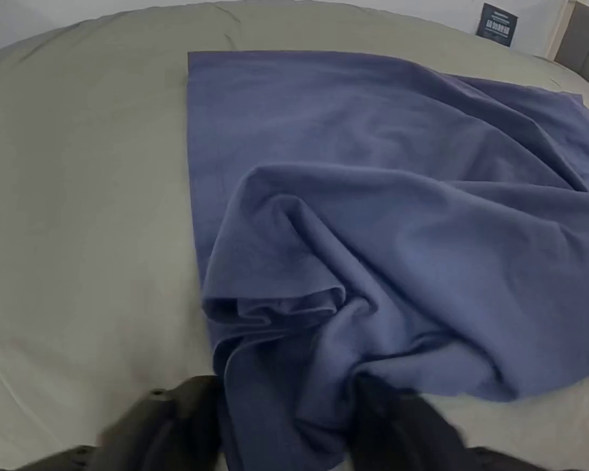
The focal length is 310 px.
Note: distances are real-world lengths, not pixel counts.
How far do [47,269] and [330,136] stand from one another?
21.8 centimetres

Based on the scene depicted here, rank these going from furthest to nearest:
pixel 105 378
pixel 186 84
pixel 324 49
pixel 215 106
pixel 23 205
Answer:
pixel 324 49
pixel 186 84
pixel 215 106
pixel 23 205
pixel 105 378

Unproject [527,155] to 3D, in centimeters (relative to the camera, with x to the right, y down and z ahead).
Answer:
(19.5, -6.9, 20.4)

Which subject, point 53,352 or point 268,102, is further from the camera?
point 268,102

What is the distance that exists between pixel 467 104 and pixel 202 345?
292 mm

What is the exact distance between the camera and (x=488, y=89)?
279mm

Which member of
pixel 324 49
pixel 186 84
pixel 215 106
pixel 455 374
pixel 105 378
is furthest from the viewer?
pixel 324 49

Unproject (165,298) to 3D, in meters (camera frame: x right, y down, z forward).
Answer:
(-0.058, 0.028, 0.129)

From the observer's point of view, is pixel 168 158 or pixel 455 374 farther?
pixel 168 158

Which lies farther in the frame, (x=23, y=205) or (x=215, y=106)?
(x=215, y=106)

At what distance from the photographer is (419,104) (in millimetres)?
245

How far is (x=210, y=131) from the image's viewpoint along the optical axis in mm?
201

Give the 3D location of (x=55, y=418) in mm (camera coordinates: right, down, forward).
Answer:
(-101, 77, 87)

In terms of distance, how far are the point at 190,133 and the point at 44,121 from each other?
178 mm

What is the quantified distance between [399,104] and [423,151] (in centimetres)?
4.6

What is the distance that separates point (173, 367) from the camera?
110 millimetres

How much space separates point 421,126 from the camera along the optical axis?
260mm

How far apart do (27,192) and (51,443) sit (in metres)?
0.170

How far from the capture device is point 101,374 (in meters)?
0.103

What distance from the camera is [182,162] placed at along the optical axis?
0.186 m

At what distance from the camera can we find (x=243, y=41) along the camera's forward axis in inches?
14.05

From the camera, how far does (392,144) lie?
9.41 inches

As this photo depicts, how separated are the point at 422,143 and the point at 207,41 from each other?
0.315m
